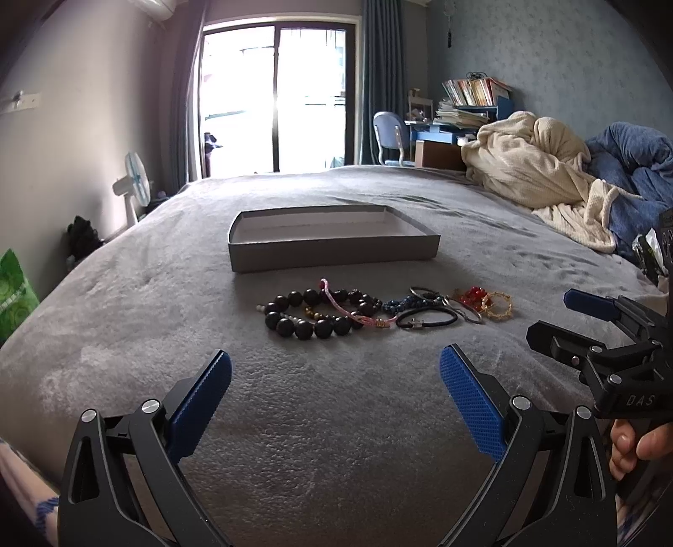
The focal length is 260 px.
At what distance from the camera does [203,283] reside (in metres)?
0.279

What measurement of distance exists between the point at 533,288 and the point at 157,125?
3018 mm

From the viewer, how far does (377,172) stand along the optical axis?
1.168m

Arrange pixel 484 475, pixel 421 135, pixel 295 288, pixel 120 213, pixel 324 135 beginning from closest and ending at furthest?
pixel 484 475 → pixel 295 288 → pixel 120 213 → pixel 421 135 → pixel 324 135

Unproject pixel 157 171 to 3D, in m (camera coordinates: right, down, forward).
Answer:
(-1.803, -1.078, 1.985)

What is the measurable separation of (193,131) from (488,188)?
8.490 feet

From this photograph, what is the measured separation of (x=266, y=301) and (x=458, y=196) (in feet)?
3.015

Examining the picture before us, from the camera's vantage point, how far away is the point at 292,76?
2195 millimetres

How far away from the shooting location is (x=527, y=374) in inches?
6.08

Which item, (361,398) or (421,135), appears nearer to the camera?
(361,398)

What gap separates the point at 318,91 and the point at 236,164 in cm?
128.6

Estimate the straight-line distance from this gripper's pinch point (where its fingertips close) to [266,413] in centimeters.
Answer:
6.3

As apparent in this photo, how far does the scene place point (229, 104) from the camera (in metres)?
2.302

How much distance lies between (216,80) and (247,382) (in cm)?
330.5

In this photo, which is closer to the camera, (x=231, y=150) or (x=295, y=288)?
(x=295, y=288)

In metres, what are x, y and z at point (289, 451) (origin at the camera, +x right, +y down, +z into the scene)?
(-0.026, 0.096, 0.119)

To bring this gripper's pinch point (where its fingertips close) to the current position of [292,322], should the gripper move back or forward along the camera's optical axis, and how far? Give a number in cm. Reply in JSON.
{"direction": "forward", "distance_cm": 7.2}

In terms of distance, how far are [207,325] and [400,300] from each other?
19.2cm

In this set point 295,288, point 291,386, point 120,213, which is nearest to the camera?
point 291,386

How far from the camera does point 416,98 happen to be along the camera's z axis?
2.118m

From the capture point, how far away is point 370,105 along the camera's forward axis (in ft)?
7.017

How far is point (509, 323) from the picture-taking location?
0.231m

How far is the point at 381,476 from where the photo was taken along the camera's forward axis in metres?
0.106

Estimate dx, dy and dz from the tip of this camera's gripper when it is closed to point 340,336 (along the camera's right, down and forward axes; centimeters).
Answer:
(0.3, 1.1, 7.0)

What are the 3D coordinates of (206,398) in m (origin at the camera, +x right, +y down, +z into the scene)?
(-0.047, 0.043, 0.078)

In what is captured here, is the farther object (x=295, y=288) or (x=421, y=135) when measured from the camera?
(x=421, y=135)

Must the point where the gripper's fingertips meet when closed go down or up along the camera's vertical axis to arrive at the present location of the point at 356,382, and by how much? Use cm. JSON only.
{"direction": "down", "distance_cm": 3.2}
